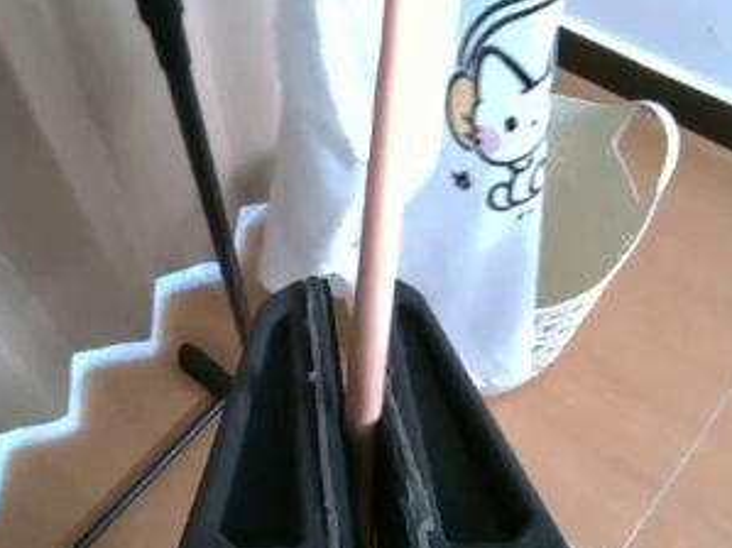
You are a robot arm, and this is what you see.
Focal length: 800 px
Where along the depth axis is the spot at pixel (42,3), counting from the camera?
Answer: 31.5 inches.
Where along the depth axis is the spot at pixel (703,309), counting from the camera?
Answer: 54.6 inches.
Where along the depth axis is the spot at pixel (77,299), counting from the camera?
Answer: 44.0 inches.
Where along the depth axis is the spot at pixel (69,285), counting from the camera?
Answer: 42.7 inches.
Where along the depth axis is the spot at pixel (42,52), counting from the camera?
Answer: 32.8 inches.
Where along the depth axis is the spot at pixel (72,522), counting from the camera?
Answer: 46.3 inches.
